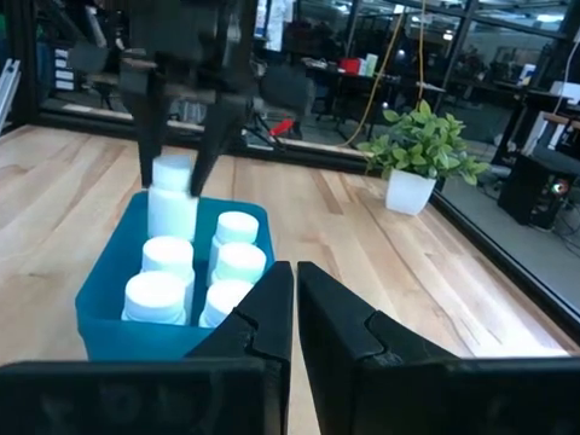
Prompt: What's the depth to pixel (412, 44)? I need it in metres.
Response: 3.809 m

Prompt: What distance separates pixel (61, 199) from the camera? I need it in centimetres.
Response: 44.2 cm

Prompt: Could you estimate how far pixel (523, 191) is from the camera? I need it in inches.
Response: 130.4 in

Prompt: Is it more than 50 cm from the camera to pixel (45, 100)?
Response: yes

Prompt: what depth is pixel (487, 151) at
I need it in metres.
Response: 3.929 m

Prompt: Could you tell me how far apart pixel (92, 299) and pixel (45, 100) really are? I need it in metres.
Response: 0.605 m

